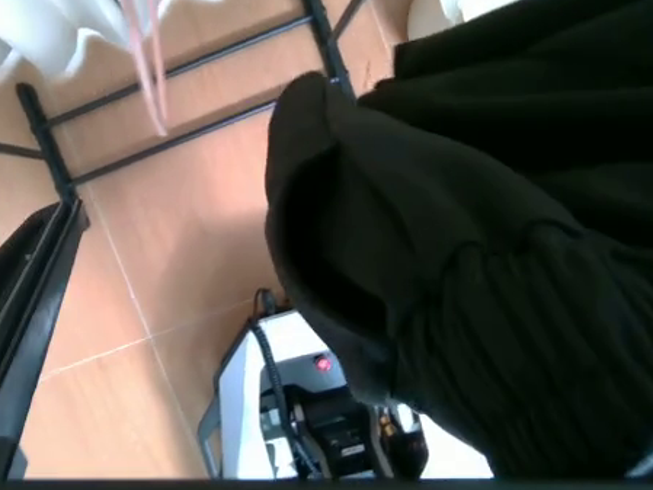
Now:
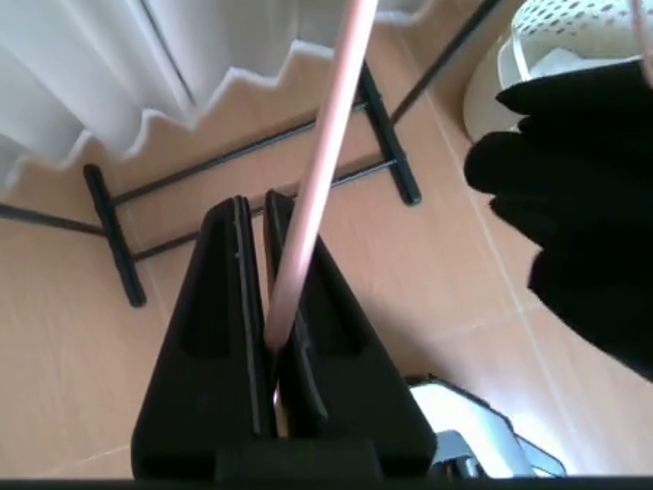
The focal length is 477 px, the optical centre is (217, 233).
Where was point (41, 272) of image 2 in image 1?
out of view
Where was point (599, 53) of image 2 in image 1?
out of view
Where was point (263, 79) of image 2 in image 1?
out of view
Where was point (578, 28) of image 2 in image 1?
out of view
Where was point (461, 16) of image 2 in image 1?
out of view
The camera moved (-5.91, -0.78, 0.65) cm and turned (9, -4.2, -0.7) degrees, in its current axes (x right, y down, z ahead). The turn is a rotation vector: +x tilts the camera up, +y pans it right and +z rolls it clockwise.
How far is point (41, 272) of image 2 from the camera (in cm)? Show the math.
Match in image 1: out of view, so can't triangulate
Estimated depth ~ 129.6 cm
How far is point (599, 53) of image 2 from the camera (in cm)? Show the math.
Match in image 1: out of view, so can't triangulate
Estimated depth ~ 108.4 cm
